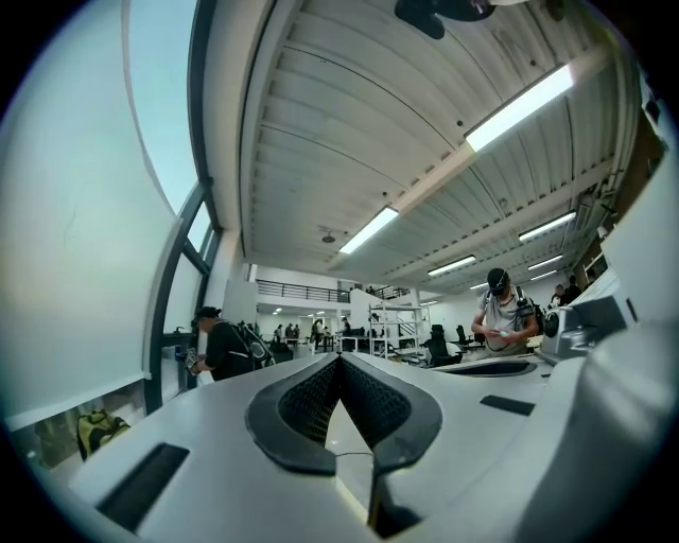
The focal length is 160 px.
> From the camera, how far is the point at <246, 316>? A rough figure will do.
74 in
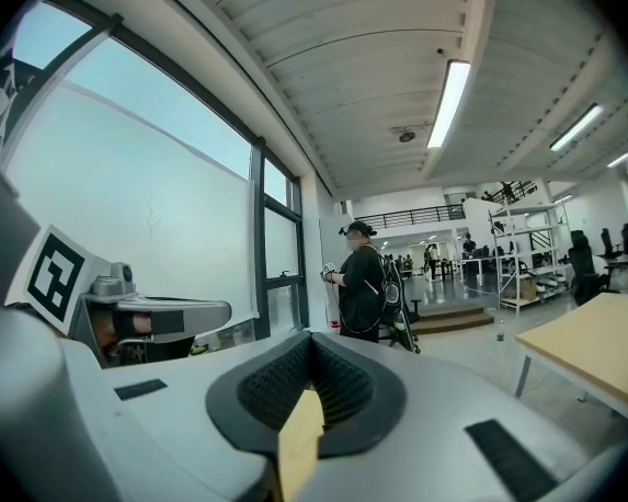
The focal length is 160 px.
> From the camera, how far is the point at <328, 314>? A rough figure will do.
77 in
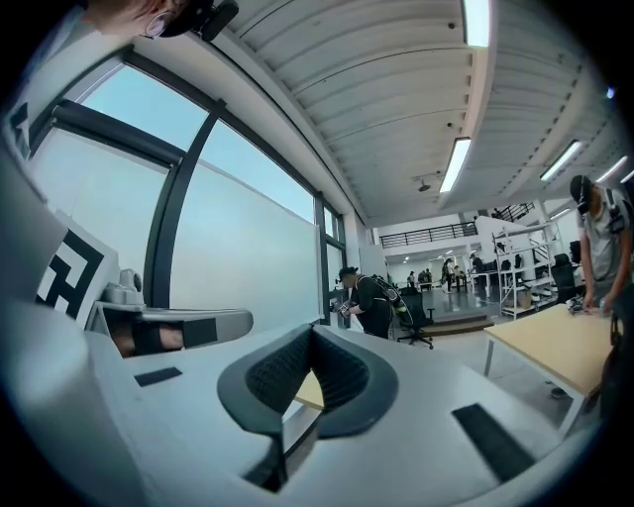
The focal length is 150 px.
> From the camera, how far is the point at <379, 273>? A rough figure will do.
96 in
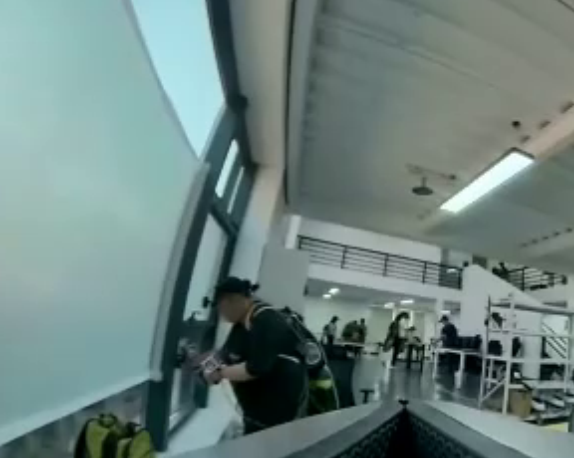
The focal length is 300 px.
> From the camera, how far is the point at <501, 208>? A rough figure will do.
114 in
